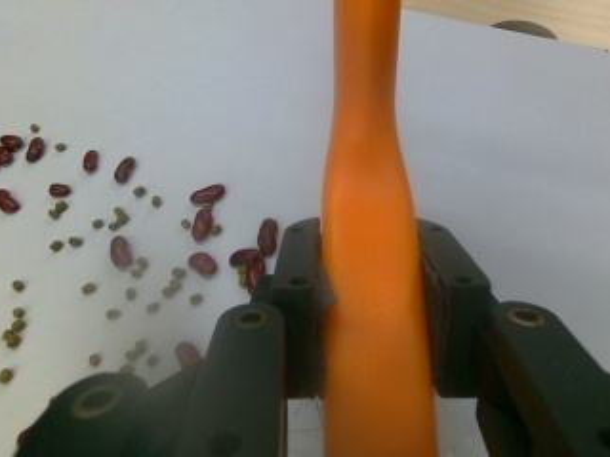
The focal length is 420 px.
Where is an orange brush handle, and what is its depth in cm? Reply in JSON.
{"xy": [380, 408], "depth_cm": 7.3}
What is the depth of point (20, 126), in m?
0.25
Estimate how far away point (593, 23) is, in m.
0.27
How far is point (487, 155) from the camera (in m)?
0.20
